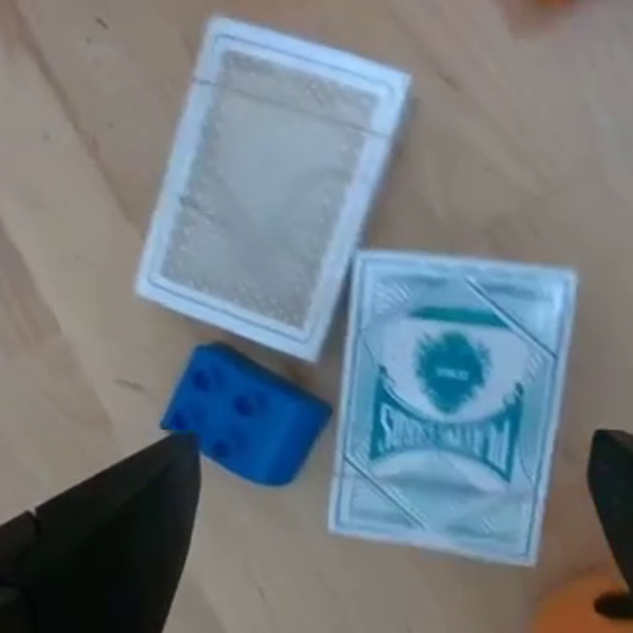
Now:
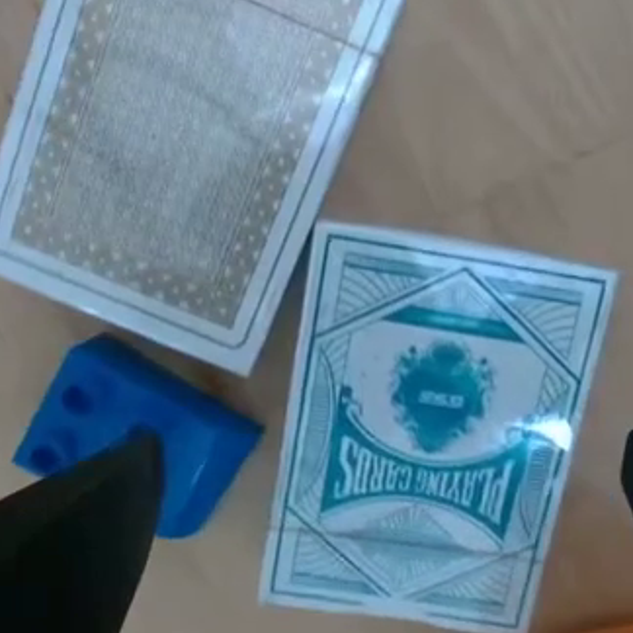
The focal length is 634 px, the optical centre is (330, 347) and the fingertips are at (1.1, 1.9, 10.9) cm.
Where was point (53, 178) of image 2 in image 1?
[185, 235]
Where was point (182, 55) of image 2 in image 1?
[265, 151]
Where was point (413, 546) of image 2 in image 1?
[439, 487]
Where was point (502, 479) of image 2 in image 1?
[504, 434]
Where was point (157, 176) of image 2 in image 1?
[249, 229]
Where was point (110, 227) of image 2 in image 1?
[221, 264]
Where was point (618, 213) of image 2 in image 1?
[590, 232]
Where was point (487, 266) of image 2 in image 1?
[479, 274]
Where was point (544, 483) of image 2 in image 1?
[537, 436]
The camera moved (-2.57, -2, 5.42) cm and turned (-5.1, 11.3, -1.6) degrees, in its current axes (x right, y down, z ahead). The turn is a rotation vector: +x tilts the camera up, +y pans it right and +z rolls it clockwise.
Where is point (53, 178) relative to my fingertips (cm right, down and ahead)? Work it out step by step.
Same point in image 1: (185, 235)
Lens distortion: small
Without the rotation = (185, 235) rotated by (5.1, -11.3, 1.6) degrees = (45, 159)
Shift in y = 159 − 178 = -19 px
Pixels from centre = 159 − 347 = -188 px
Depth = (focal length × move down − pixels from centre × move ahead) ÷ shift = (634 × (-2) − (-188) × 5.42) ÷ (-19) = (-1268 − (-1018.96)) ÷ (-19) = -249.04 ÷ (-19) = 13.1 cm
Right of the camera = (x − centre x) × depth ÷ focal length = (53 − 330) × 13.1 ÷ 634 = -5.7 cm
Down from the camera = (y − centre y) × depth ÷ focal length = (178 − 347) × 13.1 ÷ 634 = -3.5 cm
From the fingertips = (right, down, depth) − fingertips = (-5.7, -3.5, 13.1) − (1.1, 1.9, 10.9) = (-6.8, -5.4, 2.2) cm
Would closing now pinch that exact spot? no
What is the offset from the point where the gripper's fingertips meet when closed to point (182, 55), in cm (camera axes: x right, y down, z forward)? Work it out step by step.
Same point in image 1: (265, 151)
Lens distortion: small
Without the rotation = (265, 151) rotated by (5.1, -11.3, 1.6) degrees = (137, 74)
Shift in x = 137 − 182 = -45 px
Pixels from centre = 137 − 330 = -193 px
Depth = (focal length × move right − pixels from centre × move ahead) ÷ shift = (634 × (-2.57) − (-193) × 5.42) ÷ (-45) = (-1629.38 − (-1046.06)) ÷ (-45) = -583.32 ÷ (-45) = 13.0 cm
Right of the camera = (x − centre x) × depth ÷ focal length = (182 − 330) × 13.0 ÷ 634 = -3.0 cm
Down from the camera = (y − centre y) × depth ÷ focal length = (55 − 347) × 13.0 ÷ 634 = -6.0 cm
From the fingertips = (right, down, depth) − fingertips = (-3.0, -6.0, 13.0) − (1.1, 1.9, 10.9) = (-4.1, -7.9, 2.1) cm
Would closing now pinch that exact spot? no
